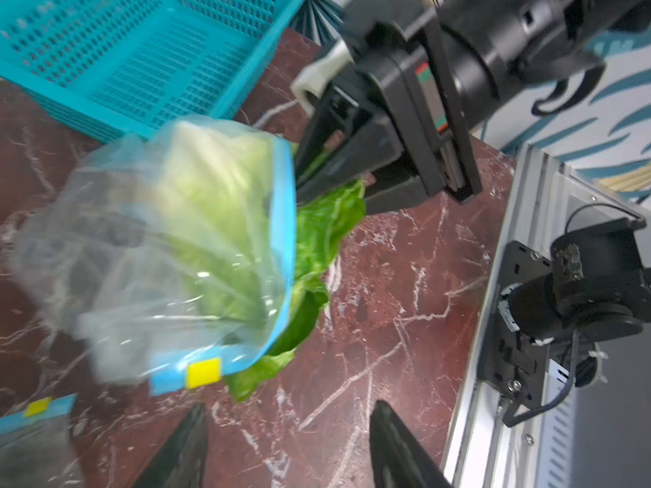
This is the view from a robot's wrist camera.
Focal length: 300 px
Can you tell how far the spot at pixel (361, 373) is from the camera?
Looks like 336 millimetres.
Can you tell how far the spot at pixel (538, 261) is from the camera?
Looks like 463 millimetres.
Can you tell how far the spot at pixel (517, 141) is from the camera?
Looks like 592 millimetres.
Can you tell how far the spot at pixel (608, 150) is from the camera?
Looks like 544 millimetres.
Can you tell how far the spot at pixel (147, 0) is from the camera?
Looks like 437 millimetres.
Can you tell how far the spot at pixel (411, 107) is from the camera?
Looks like 128 millimetres.
